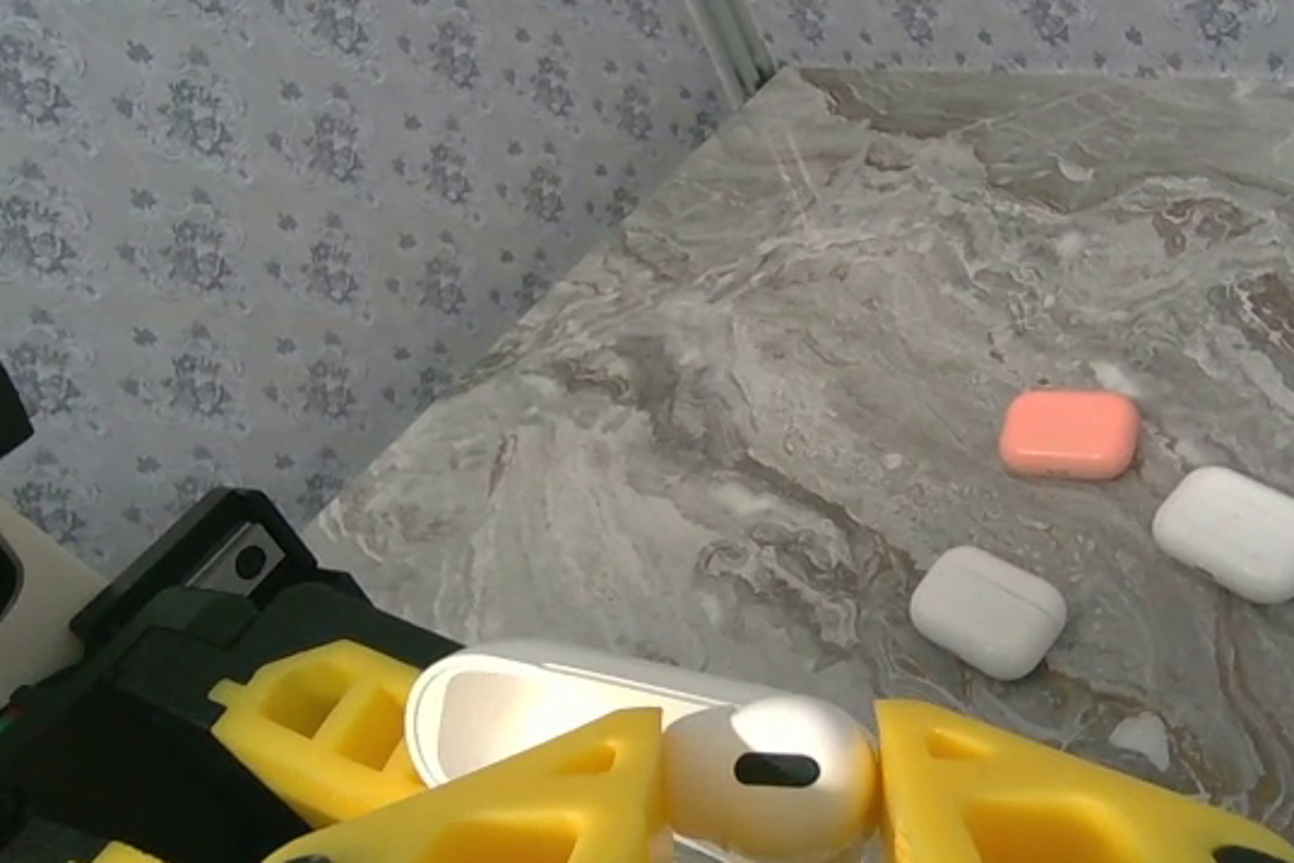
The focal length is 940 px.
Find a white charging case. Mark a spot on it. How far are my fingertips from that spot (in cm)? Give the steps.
Where the fingertips would meet: at (771, 753), depth ~ 9.3 cm
White charging case: at (1263, 542), depth ~ 34.9 cm
Forward = object depth - fingertip depth = 34.9 - 9.3 = 25.6 cm
Right of the fingertips ~ 18.7 cm
Down from the fingertips ~ 1.9 cm
Total distance = sqrt(forward**2 + right**2 + down**2) = sqrt(25.6**2 + 18.7**2 + 1.9**2) = 31.8 cm
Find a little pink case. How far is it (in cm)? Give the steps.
Position in the image: (1076, 433)
Edge pixels: (1001, 435), (1136, 435)
Size in the image = 1136 - 1001 = 135 px
Real size ~ 5.8 cm
Depth = focal length * real size / size in the image = 940 * 5.8 / 135 = 40.4 cm
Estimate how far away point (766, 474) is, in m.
0.503
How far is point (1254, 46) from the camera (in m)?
0.581
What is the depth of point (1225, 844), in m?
0.063
